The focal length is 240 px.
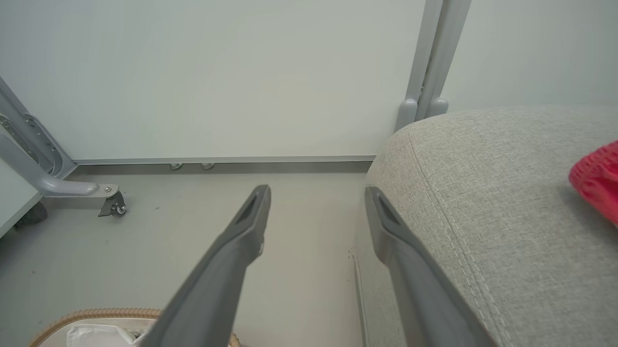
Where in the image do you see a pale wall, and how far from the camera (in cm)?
(242, 73), 51.3 cm

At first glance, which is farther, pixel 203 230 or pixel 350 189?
pixel 350 189

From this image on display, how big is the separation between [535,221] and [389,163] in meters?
0.147

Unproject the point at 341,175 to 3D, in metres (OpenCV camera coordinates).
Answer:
(0.096, -0.049, 0.737)

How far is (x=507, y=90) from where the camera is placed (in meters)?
0.507

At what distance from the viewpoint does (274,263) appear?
533 mm

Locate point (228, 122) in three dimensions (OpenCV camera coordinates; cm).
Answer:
(-20.9, -17.4, 60.0)

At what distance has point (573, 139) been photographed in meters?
0.197

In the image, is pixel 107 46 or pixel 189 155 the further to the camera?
pixel 189 155

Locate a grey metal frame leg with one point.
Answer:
[62, 185]

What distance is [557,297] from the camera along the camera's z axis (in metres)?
0.121

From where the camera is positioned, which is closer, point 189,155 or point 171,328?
point 171,328

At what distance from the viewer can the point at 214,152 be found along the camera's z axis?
0.669 meters

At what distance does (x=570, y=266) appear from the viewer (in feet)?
0.416

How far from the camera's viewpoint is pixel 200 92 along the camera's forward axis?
0.549 metres

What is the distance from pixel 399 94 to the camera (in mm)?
528

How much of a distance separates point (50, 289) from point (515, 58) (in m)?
1.128

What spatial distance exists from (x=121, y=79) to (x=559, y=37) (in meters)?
0.932

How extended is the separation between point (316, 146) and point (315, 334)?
438 millimetres
